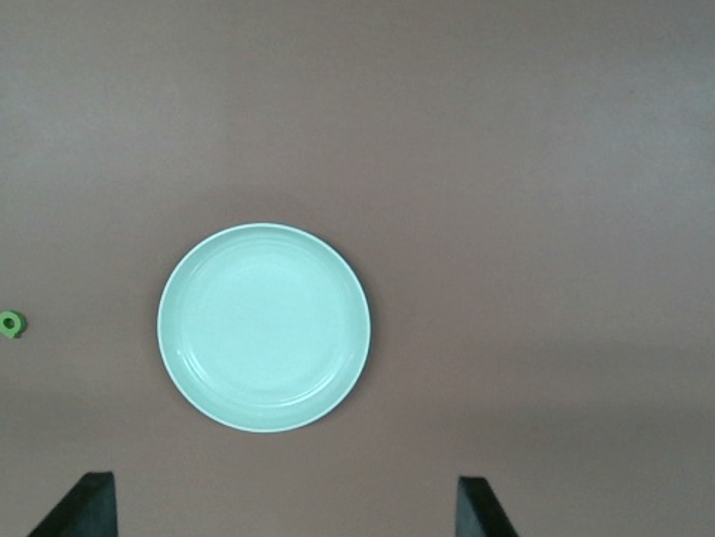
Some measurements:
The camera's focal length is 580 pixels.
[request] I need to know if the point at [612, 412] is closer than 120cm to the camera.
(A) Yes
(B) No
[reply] A
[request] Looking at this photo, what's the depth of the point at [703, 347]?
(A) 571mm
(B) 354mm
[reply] A
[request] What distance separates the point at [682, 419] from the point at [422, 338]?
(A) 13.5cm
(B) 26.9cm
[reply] B
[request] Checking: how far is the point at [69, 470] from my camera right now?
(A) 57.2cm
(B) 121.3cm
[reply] A
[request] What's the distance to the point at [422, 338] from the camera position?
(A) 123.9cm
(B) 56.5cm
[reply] B
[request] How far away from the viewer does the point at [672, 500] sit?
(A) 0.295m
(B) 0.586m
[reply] B
